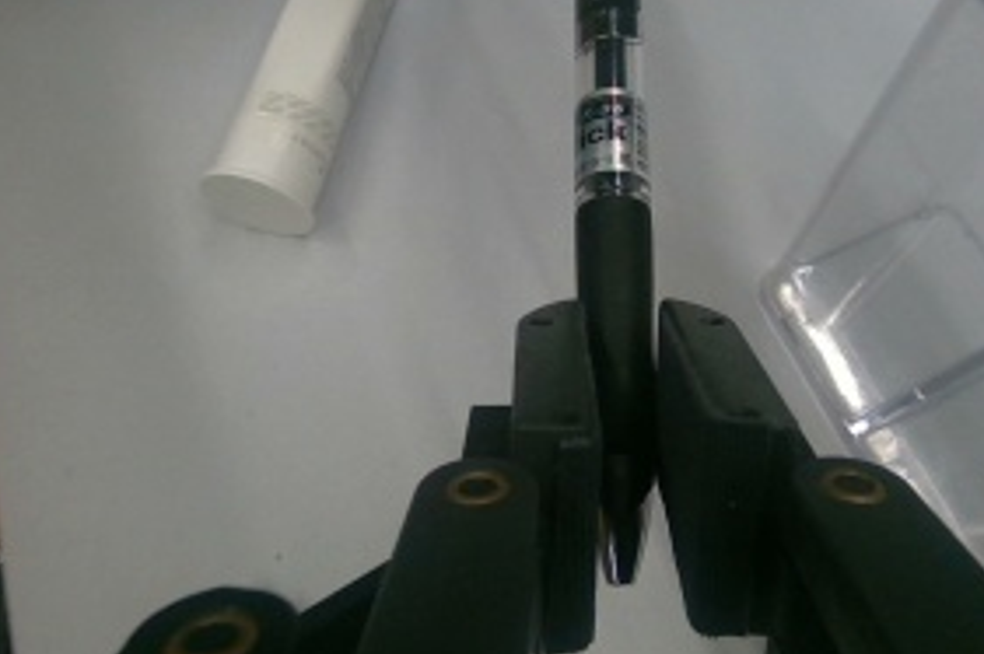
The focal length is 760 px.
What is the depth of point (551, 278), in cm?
18.9
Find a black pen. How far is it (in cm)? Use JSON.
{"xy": [604, 120], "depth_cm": 9.9}
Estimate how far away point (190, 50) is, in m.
0.214
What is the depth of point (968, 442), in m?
0.174
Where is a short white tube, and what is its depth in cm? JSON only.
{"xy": [306, 68], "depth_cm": 18.5}
